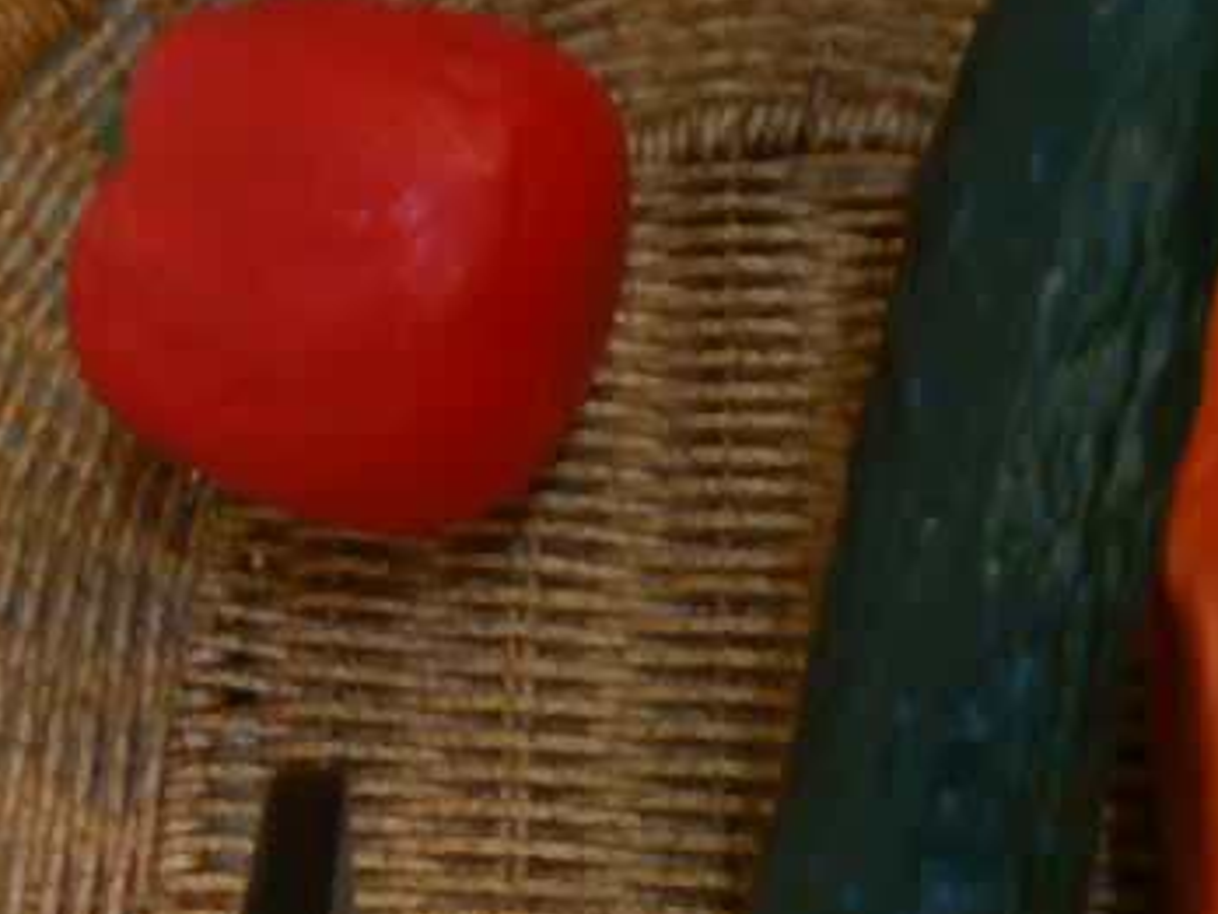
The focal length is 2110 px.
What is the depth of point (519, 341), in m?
0.268
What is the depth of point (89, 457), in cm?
32.0
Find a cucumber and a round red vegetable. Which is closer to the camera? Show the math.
Cucumber: at (1048, 425), depth ≈ 22.4 cm
Round red vegetable: at (344, 250), depth ≈ 25.7 cm
Compare the depths: 22.4 < 25.7
Answer: cucumber
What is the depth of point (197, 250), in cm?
26.2
